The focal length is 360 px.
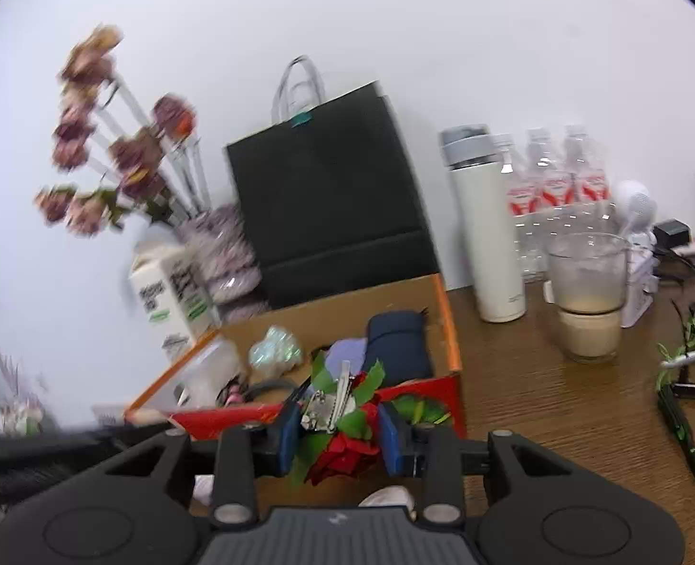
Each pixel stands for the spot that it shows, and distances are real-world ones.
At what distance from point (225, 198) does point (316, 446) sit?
583mm

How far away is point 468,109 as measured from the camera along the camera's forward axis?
47.8cm

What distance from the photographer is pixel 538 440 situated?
0.21 metres

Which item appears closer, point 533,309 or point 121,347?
point 533,309

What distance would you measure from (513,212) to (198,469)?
0.50 metres

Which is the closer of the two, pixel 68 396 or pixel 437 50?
pixel 437 50

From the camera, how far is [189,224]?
506 millimetres

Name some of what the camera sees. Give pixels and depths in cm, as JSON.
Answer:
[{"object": "soft rose clip", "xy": [337, 424], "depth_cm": 11.7}]

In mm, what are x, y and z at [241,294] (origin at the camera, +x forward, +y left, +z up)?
(541, 167, -17)

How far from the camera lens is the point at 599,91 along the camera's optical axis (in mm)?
404

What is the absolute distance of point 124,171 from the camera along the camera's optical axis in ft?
1.33

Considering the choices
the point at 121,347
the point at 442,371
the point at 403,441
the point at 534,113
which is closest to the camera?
the point at 403,441

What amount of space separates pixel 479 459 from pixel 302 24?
641 mm

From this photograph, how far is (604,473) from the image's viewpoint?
0.524 ft

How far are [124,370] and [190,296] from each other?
62.0 centimetres

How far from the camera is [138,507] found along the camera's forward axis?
0.151 ft

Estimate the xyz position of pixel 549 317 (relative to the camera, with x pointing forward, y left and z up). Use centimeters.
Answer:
(37.4, -24.1, -3.5)

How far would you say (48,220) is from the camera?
47.1cm
